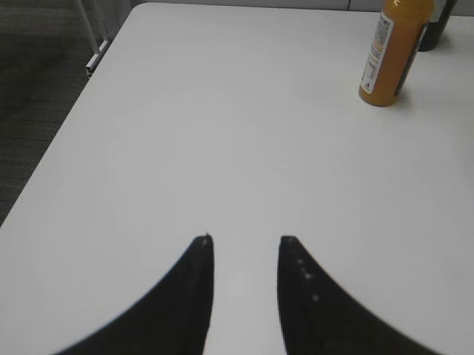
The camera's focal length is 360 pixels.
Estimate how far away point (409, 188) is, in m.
0.41
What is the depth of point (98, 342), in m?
0.06
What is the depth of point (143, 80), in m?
0.56
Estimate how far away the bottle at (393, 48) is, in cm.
41.7
